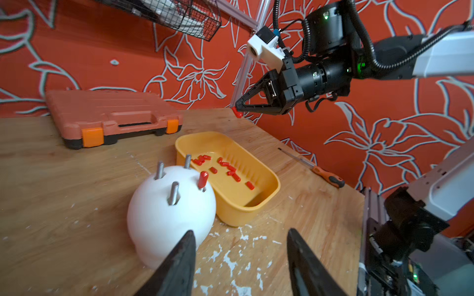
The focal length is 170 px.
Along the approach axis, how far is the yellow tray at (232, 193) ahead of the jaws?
235 mm ahead.

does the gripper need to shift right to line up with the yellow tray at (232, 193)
No

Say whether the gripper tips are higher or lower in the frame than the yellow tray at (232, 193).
In the frame, the gripper tips appear lower than the yellow tray at (232, 193).

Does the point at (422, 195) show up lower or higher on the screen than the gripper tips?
In the picture, the point at (422, 195) appears higher than the gripper tips.

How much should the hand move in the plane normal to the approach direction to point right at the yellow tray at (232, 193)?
Shift 16 mm to the left and 187 mm down.

